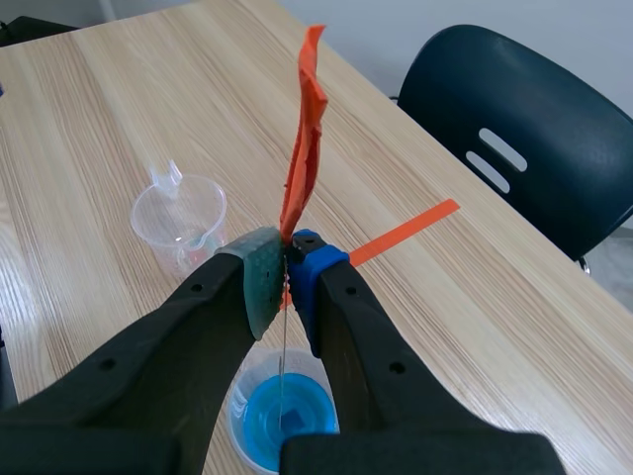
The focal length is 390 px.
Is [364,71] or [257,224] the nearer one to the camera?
[257,224]

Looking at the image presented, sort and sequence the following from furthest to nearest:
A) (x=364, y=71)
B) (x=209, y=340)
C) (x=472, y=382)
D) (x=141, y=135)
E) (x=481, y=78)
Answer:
(x=364, y=71)
(x=481, y=78)
(x=141, y=135)
(x=472, y=382)
(x=209, y=340)

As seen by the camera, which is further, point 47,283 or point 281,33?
point 281,33

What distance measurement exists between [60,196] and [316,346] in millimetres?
534

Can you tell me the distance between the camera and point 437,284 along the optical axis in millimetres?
464

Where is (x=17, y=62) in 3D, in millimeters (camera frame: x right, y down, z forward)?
(-523, -296, 654)

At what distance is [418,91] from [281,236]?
2.260 feet

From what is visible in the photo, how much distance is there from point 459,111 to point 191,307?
713 millimetres

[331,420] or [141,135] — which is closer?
[331,420]

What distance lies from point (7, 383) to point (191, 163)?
0.329 meters

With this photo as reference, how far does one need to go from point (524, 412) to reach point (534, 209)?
373 millimetres

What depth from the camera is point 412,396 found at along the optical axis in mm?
61

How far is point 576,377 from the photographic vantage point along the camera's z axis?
1.346 feet

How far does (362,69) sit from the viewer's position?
108.8 centimetres

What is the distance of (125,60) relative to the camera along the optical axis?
2.211 feet

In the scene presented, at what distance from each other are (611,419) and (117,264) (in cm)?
56.3

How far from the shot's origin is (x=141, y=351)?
0.218ft

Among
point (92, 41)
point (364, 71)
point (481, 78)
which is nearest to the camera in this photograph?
point (481, 78)

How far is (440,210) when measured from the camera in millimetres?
526

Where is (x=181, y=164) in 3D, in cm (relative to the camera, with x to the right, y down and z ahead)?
(-20.1, -10.1, 54.8)

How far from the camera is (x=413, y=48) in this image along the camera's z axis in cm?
98.1

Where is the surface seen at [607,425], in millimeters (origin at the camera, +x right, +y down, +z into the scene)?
(288, 191, 386)

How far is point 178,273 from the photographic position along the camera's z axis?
434mm
